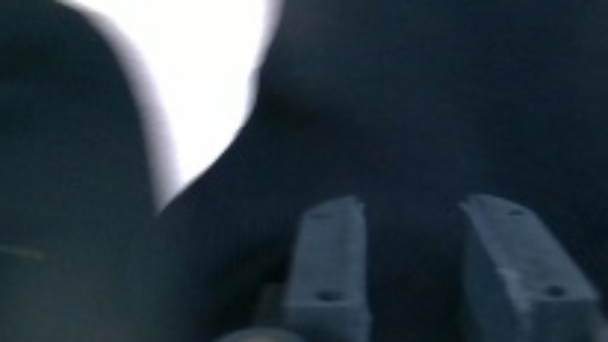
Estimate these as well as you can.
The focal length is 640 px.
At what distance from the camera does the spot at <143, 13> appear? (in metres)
0.159 metres

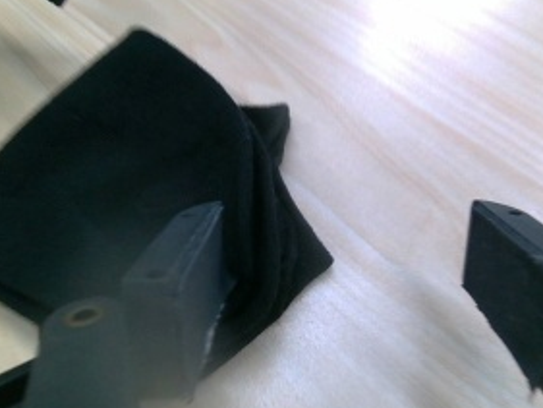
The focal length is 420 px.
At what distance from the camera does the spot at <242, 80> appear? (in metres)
0.177 metres

